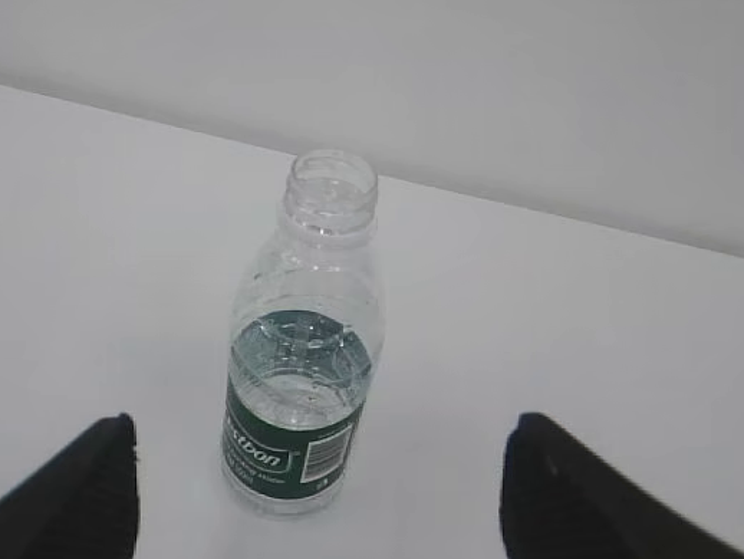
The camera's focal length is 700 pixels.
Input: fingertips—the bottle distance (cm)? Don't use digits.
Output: Thirteen centimetres
